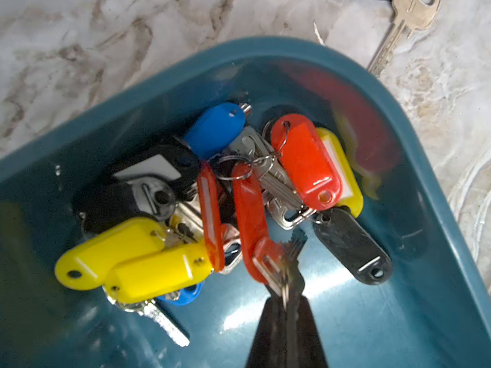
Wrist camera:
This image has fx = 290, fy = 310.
- If a tool must reach the blue-tagged key located at 217,128 from the side facing the red-tagged key located at 308,165, is that left or right, from the camera's view? Answer in JSON.
- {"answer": "right"}
- If the red-tagged key located at 308,165 tows the blue-tagged key located at 217,128 behind it, which way is the pair heading in the image, left or right? Answer in JSON.
- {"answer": "right"}
